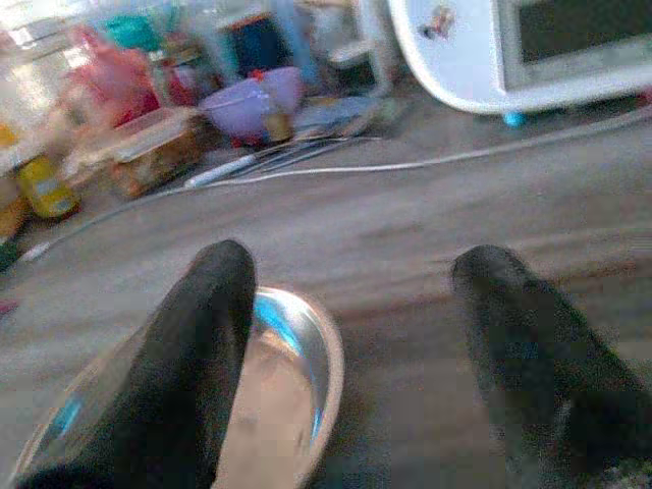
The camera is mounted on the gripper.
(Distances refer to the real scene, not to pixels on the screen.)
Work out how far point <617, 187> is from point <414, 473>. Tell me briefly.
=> Around 7.8 in, point to point.
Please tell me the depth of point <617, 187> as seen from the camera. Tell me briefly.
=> Around 9.2 in.
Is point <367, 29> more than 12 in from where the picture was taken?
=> Yes
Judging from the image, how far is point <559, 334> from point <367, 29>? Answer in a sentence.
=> The distance is about 21.0 in.
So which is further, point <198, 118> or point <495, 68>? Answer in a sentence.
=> The more distant is point <198, 118>.
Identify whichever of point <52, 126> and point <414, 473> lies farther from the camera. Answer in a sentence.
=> The more distant is point <52, 126>.
